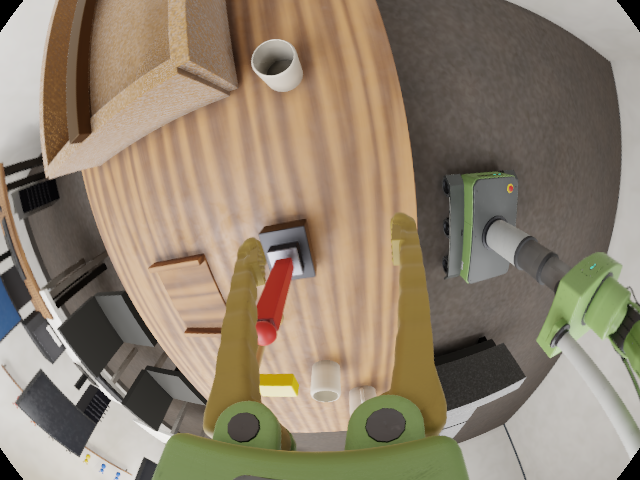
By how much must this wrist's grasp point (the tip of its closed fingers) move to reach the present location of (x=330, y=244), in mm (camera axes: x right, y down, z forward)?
(17, 10, 300)

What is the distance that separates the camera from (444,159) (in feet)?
3.51

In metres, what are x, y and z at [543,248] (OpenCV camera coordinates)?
(0.901, 0.034, 0.614)

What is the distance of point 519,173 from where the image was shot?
1.05m

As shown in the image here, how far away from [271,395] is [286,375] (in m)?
0.04

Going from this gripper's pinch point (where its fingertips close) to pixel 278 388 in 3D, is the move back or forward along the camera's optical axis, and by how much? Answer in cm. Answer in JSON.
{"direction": "forward", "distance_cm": 6.4}

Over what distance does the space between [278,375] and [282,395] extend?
30mm

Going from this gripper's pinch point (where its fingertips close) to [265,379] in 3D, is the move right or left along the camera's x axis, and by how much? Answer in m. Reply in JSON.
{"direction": "left", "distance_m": 0.073}

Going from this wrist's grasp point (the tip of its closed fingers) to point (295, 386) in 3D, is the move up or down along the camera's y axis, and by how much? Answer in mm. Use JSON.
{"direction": "down", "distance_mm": 183}

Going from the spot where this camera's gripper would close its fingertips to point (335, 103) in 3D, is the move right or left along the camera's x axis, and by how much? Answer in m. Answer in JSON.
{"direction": "right", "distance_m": 0.024}

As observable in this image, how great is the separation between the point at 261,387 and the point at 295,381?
1.73 inches

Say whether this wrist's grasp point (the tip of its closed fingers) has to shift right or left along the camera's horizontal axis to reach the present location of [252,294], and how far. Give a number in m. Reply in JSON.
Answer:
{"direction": "left", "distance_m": 0.041}

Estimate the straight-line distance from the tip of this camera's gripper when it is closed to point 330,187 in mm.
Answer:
274

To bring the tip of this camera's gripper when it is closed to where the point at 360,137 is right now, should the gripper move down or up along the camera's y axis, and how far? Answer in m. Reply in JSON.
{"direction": "up", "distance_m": 0.188}

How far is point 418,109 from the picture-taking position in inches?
38.45

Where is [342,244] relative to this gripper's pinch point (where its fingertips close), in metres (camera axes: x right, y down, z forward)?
(0.042, 0.010, 0.300)

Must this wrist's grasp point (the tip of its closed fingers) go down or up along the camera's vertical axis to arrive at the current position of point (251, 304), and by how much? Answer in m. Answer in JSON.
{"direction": "down", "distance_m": 0.032}

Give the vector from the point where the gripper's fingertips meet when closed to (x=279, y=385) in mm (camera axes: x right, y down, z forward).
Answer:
(-53, 176, 63)

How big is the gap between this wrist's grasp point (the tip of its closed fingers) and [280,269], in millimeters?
210

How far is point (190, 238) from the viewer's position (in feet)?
1.57
